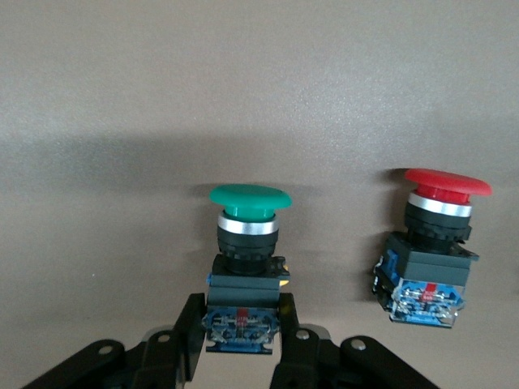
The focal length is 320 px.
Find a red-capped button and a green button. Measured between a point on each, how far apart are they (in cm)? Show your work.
Red-capped button: at (434, 243), depth ≈ 15.3 cm
Green button: at (247, 203), depth ≈ 13.9 cm
Offset across the image ≈ 9.3 cm
Depth offset = 15.3 - 13.9 = 1.4 cm
Straight-line distance = √(offset across the image² + depth offset²) = √(9.3² + 1.4²) = 9.4 cm
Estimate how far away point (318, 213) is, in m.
0.174
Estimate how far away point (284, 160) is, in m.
0.168
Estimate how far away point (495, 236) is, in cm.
17.9
